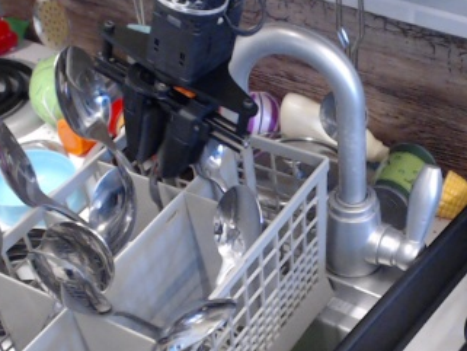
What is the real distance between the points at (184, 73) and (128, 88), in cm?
3.9
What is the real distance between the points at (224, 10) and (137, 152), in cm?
10.8
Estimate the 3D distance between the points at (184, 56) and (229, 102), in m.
0.03
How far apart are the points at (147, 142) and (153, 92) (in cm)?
3.7
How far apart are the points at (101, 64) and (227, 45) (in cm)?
7.4
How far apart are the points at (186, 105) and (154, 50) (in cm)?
3.3
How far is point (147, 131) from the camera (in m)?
0.52
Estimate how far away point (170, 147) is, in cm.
50.1
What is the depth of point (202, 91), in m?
0.47
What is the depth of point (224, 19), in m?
0.47
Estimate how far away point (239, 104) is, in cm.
47.5
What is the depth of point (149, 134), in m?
0.52
